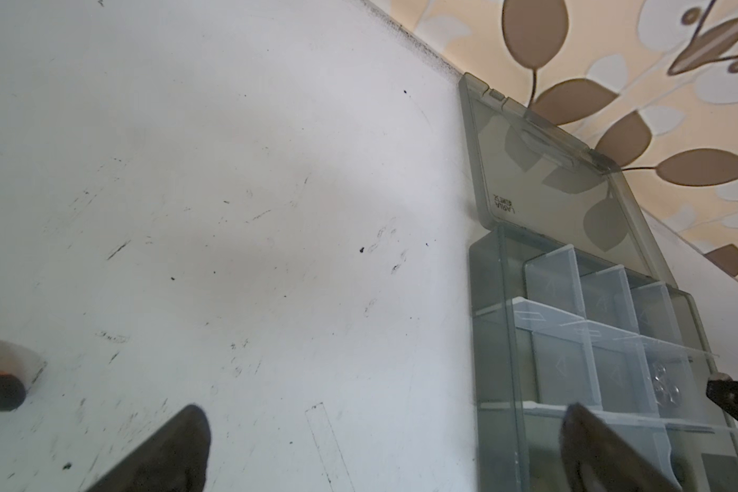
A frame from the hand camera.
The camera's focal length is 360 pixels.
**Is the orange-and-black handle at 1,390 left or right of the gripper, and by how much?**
Something like 0.164 m left.

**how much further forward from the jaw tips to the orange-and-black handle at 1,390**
Close to 0.043 m.

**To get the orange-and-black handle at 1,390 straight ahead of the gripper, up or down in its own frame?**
You'd move down.

